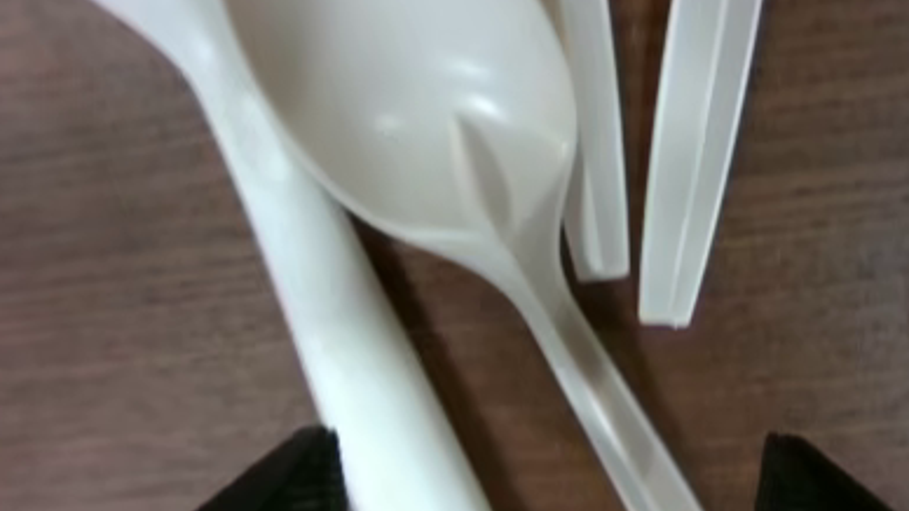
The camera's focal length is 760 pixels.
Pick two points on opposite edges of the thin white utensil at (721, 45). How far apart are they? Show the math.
Actual size ≈ 1.2 cm
Opposite edges: (665, 36), (753, 51)
Size in pixels = √((753 - 665)² + (51 - 36)²) = 89 px
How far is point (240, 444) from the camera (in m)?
0.127
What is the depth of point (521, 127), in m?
0.098
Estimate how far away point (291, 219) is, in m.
0.105
